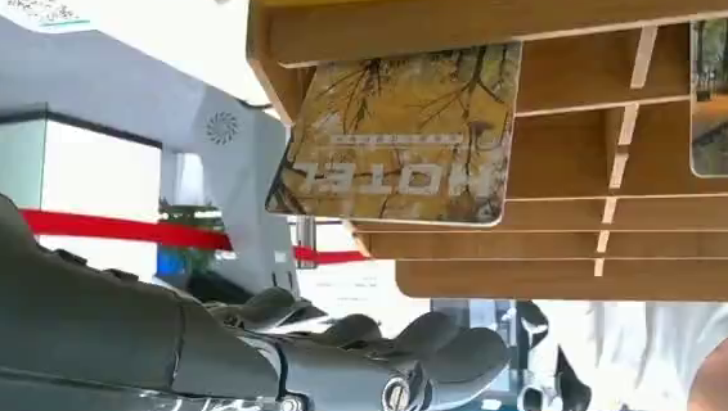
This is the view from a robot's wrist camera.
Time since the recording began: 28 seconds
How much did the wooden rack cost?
The photo doesn't show what the wooden rack cost, so I can't tell.
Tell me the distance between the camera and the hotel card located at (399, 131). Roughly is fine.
Around 134 mm.
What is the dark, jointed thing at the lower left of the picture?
A robot hand
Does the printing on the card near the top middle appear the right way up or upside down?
The printing on that card appears upside down.
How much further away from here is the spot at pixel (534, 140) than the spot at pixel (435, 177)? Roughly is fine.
Around 87 mm.
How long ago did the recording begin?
The recording began 28 seconds ago.
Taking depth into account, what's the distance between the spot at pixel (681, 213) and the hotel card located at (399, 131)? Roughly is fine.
Around 133 mm.
